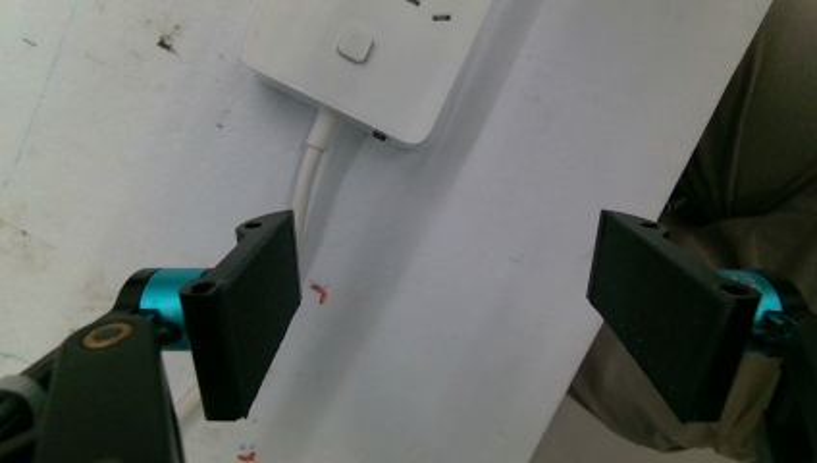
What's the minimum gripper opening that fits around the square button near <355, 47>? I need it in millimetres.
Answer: 13
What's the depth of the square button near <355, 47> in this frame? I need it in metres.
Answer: 0.169
